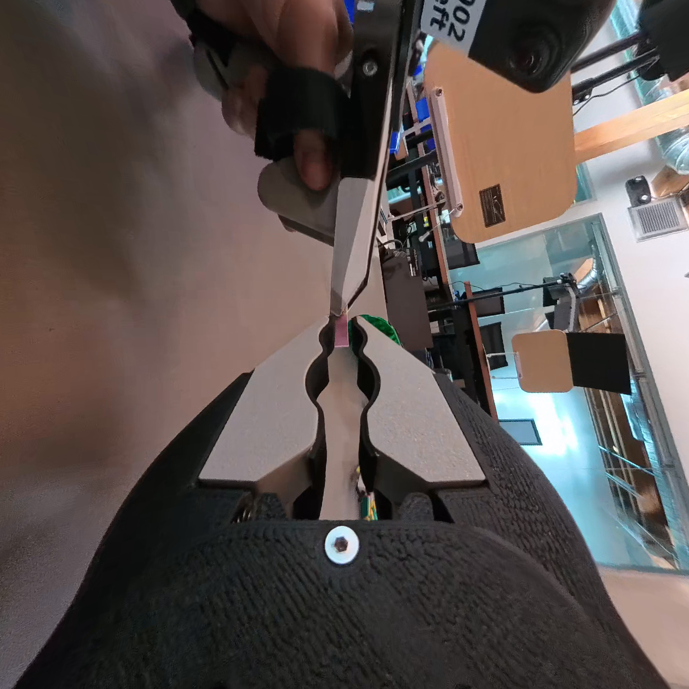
Q1. How far is the spot at column 650, row 266 beyond the spot at column 128, row 473 as seen from the camera? Give it in centimeters. No need to be exact.
A1. 294 cm

Q2. Estimate the distance between the camera and the spot at column 341, row 282. Give it in centimeters. No need to be exact.
A2. 14 cm

Q3. Does the spot at column 20, row 413 lie farther from the camera than the spot at column 332, row 455?
A3. no

Q4. Now find how far the spot at column 396, row 1 is from the spot at column 341, row 282. Give it in centimeters. No need to be exact.
A4. 10 cm

